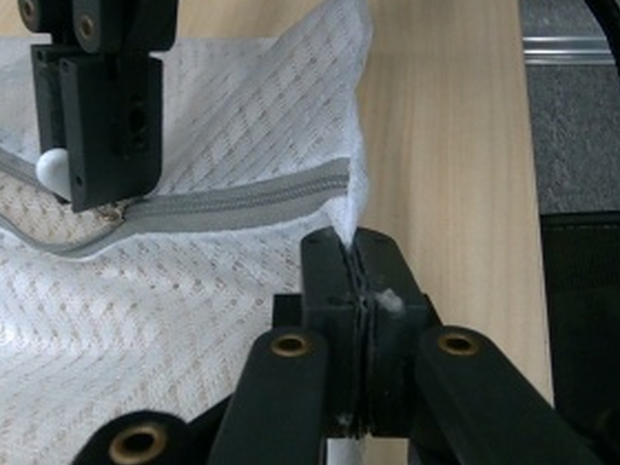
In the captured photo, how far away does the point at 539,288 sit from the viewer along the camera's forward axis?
5.02 inches

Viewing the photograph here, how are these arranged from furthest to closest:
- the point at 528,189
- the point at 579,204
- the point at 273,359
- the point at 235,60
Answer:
the point at 579,204, the point at 235,60, the point at 528,189, the point at 273,359

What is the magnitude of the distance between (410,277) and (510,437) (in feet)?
0.10

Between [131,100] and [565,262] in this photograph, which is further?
[565,262]

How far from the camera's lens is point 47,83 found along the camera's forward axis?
11.6 centimetres

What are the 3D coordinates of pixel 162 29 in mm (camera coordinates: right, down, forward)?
(-33, -45, 106)

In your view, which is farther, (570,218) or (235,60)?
(570,218)

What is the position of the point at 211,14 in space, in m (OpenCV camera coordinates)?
(-0.043, -0.094, 0.207)

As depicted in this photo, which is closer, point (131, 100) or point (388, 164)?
point (131, 100)

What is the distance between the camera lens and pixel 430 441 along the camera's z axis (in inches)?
2.68

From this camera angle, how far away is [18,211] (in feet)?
0.52

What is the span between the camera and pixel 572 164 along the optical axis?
0.84 meters

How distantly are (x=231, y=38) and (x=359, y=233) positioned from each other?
0.13 metres

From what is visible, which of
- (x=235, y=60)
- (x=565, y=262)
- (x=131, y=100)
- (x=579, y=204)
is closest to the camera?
(x=131, y=100)

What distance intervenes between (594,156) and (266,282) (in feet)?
2.93

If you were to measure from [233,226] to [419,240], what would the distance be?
0.05 m

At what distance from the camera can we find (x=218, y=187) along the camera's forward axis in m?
0.15

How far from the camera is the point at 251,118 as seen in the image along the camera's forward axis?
0.520ft

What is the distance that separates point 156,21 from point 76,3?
1.7 cm

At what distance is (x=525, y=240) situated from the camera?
0.14 meters

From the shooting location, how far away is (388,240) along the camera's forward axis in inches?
3.65

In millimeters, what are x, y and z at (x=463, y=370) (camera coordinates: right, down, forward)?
(20, 18, 62)
